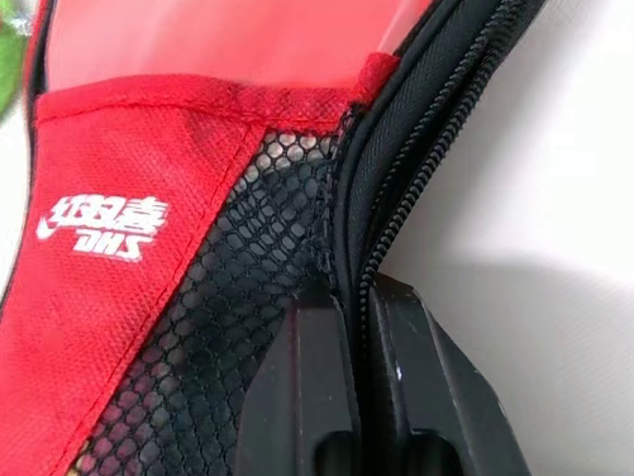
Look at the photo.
The distance from the camera to pixel (161, 252) is 110 millimeters.
Pixel (563, 377) lies at roughly 94 millimeters from the camera.
A string stretched from pixel (170, 324) to pixel (161, 252) would measure 17 millimeters.
The z-distance from the camera to pixel (89, 201) is 117 millimeters.
Measured from the camera, pixel (170, 324) is 104 millimeters away.
Pixel (243, 65) lies at roughly 121 millimeters from the camera.
As the crow flies, pixel (208, 317) to pixel (563, 377) is 70 millimeters.
